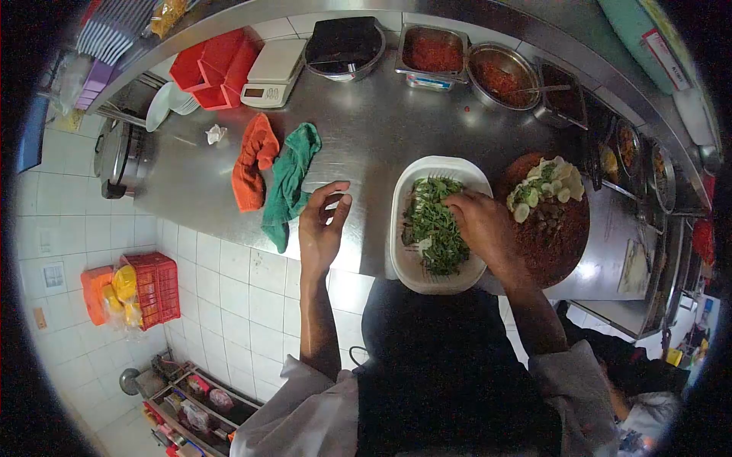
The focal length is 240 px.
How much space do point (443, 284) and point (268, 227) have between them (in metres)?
0.42

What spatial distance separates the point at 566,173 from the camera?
410mm

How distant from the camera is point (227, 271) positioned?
1.48 metres

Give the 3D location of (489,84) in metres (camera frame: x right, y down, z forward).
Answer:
(0.291, -0.343, 0.454)

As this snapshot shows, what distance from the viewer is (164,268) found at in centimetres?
134.0

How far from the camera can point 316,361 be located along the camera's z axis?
33.5 cm

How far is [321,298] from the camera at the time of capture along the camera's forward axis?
0.35m

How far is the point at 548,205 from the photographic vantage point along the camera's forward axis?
44.6 centimetres

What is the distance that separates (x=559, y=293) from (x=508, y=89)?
58.5 centimetres

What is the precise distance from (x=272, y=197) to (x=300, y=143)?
14.8cm

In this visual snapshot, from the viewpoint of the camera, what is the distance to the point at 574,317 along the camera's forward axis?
1074 millimetres

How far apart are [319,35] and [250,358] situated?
2.05m

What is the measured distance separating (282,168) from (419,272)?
393 mm

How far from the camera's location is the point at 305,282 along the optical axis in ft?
1.09

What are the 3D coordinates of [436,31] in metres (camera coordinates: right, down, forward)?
(0.168, -0.495, 0.442)

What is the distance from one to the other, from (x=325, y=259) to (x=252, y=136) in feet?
1.37

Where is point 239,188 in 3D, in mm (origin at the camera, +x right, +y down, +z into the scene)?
(-335, -86, 524)

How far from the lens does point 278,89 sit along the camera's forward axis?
51.2 centimetres
